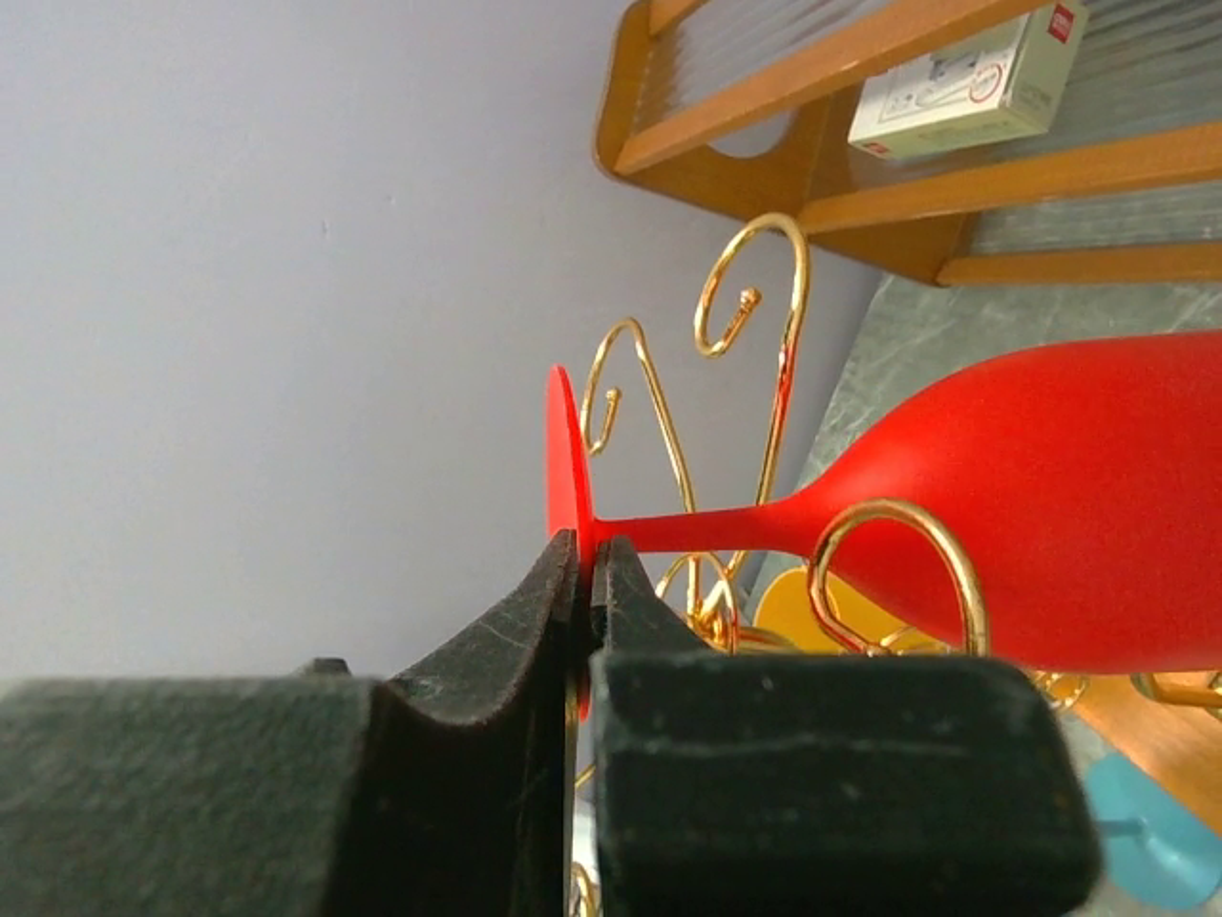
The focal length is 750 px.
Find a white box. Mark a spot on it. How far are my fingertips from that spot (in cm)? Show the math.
Where the fingertips would meet: at (609, 538), depth ≈ 14.9 cm
White box: at (986, 90), depth ≈ 33.4 cm
Ahead = object depth - fingertip depth = 33.4 - 14.9 = 18.5 cm
Right of the fingertips ≈ 16.5 cm
Down from the fingertips ≈ -17.9 cm
Distance = √(ahead² + right² + down²) = √(18.5² + 16.5² + (-17.9)²) = 30.6 cm
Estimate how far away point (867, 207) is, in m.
0.452
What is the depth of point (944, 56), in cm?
36.3
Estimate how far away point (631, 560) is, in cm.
12.2
